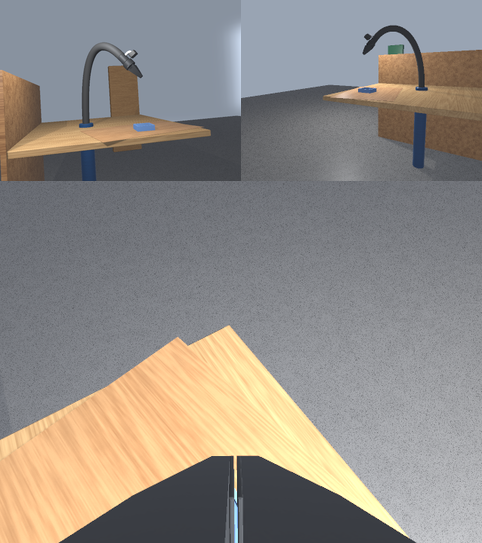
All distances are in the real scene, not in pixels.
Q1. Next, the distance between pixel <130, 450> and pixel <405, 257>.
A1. about 1.64 m

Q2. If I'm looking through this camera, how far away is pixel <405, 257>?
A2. about 1.57 m

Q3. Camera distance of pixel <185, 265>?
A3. about 1.56 m

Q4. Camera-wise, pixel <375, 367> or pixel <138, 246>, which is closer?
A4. pixel <375, 367>

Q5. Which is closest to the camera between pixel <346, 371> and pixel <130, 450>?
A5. pixel <130, 450>

